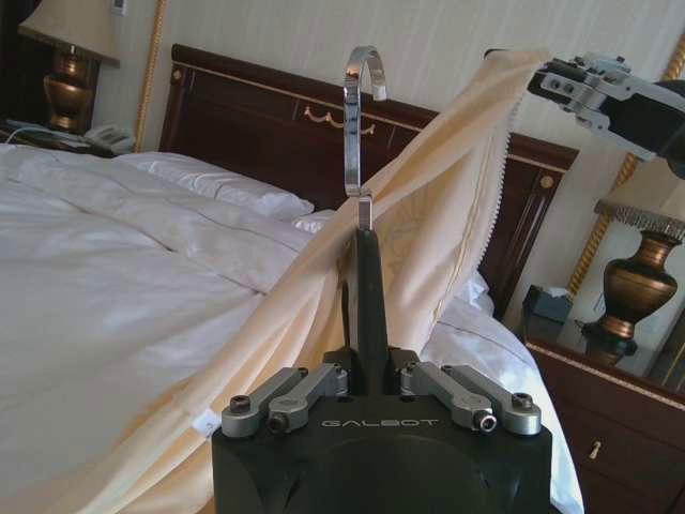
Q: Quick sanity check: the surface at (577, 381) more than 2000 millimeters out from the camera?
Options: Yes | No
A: No
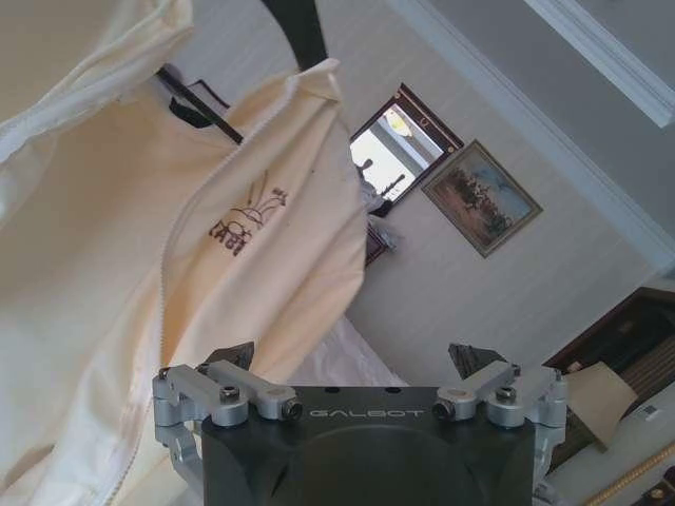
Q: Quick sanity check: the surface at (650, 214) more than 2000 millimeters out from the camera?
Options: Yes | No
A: Yes
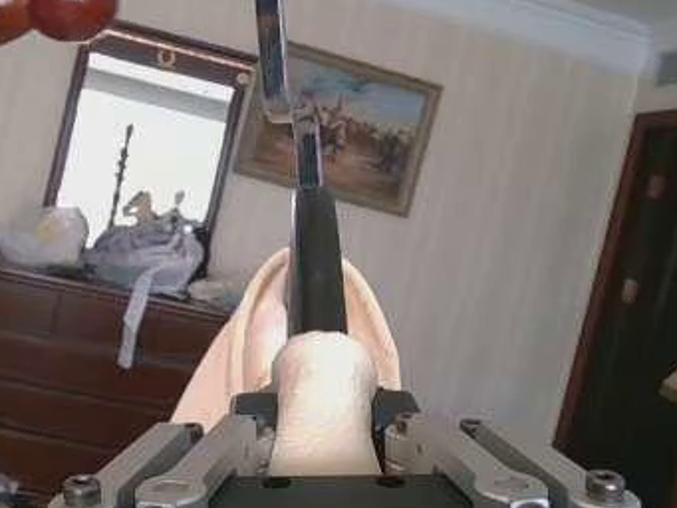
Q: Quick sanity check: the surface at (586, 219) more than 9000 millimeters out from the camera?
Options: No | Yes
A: No
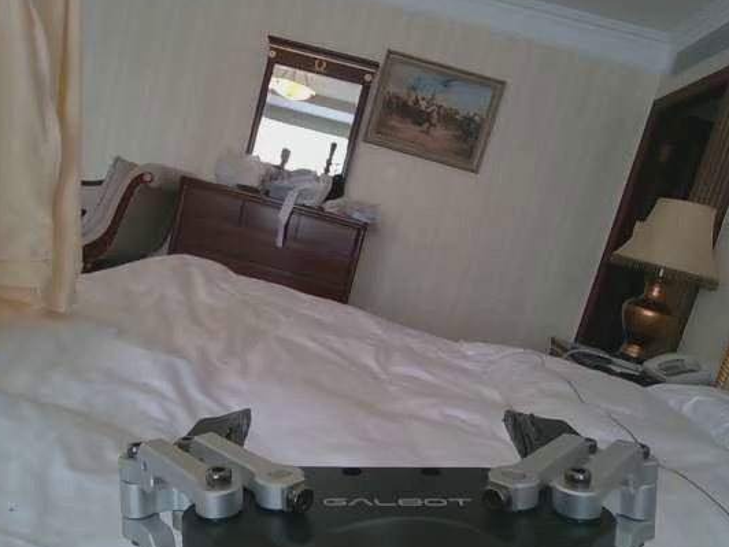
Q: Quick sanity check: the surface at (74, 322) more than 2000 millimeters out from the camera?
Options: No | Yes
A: No
